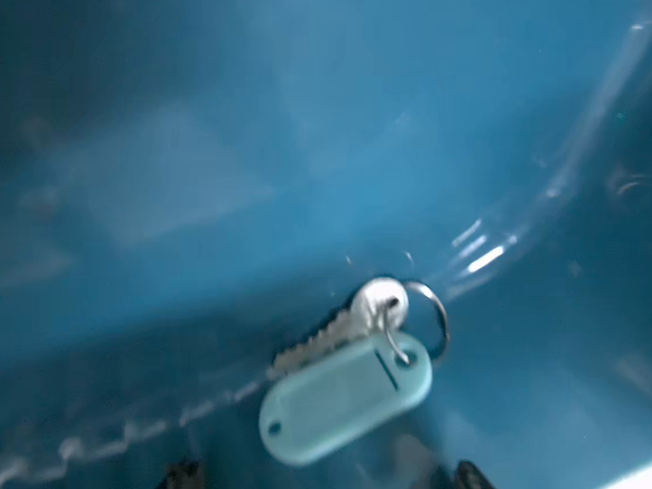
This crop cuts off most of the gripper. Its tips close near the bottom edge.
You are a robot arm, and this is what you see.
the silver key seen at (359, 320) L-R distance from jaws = 0.9cm to the right
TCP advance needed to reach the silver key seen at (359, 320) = 3.6cm
